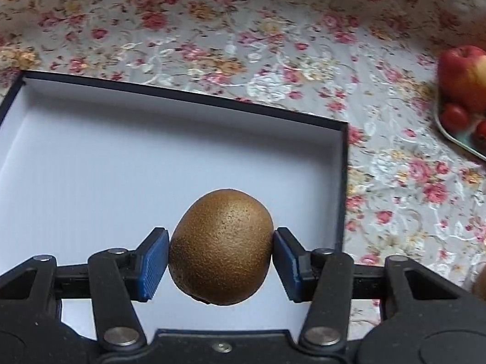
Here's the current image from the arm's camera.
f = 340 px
<question>How wide does the brown kiwi @ (221, 245) measure?
A: 0.024 metres
B: 0.041 metres</question>
<answer>B</answer>
<question>What's the distance to the brown kiwi @ (221, 245) from the camera position?
A: 0.027 metres
B: 0.013 metres
C: 0.059 metres
D: 0.128 metres</question>
<answer>D</answer>
